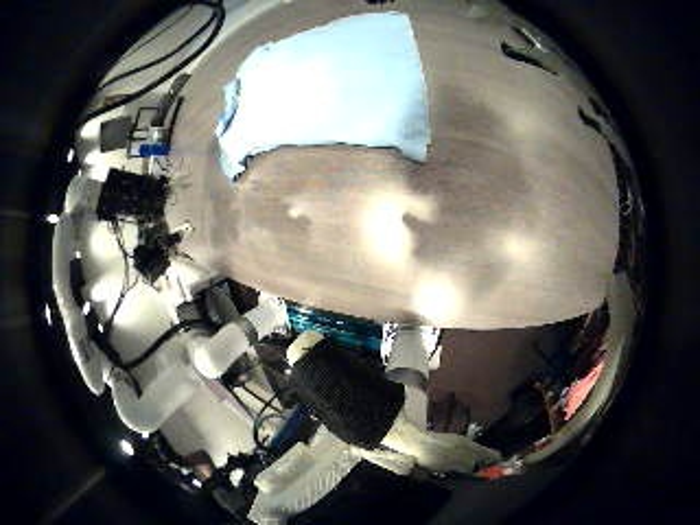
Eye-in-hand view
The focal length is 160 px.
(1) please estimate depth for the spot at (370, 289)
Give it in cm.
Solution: 29.9 centimeters
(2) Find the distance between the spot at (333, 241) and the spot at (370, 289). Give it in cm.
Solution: 11.2 centimeters
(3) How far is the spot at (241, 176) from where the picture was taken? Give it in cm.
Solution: 34.8 centimeters
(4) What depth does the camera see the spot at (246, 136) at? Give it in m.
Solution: 0.306 meters
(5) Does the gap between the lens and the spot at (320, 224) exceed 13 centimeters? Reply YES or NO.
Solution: YES
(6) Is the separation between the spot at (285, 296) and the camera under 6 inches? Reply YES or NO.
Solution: NO
